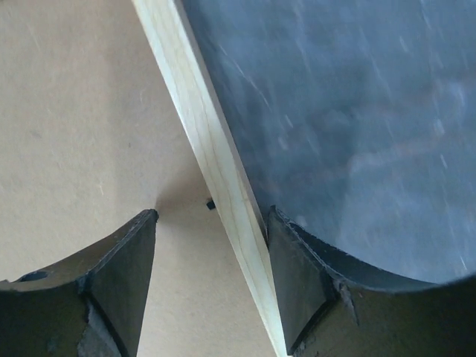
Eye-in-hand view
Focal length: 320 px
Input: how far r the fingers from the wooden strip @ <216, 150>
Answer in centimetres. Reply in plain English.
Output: It's 3.0 cm.
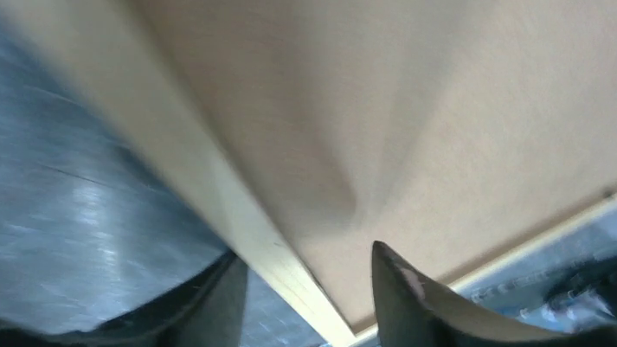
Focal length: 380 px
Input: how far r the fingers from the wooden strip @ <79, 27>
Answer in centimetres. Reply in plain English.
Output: It's 10.3 cm.
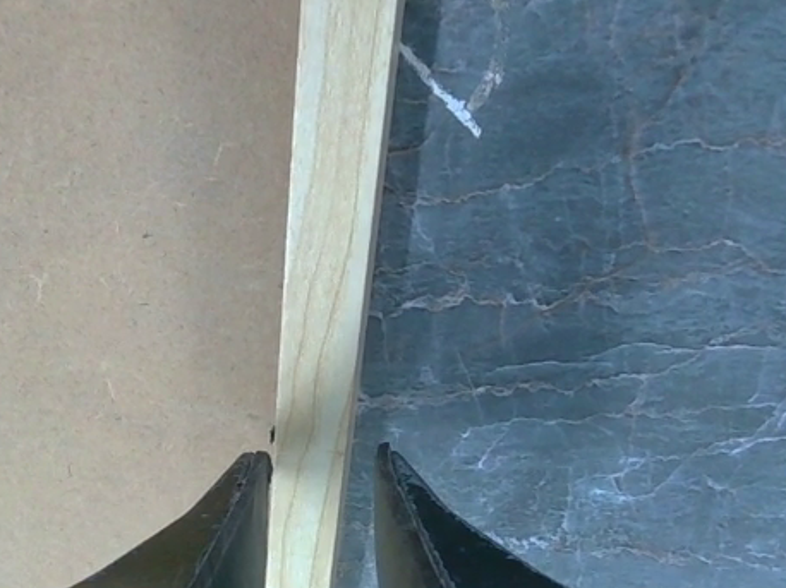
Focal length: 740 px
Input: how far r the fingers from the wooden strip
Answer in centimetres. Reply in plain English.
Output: It's 7.6 cm.
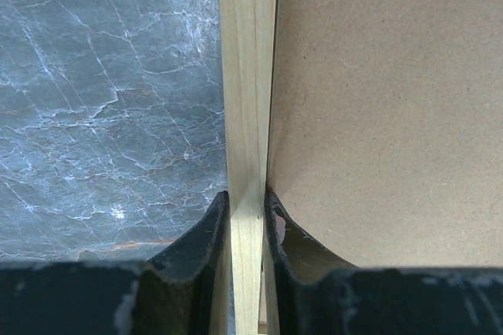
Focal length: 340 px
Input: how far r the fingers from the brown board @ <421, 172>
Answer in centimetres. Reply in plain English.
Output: It's 7.3 cm.
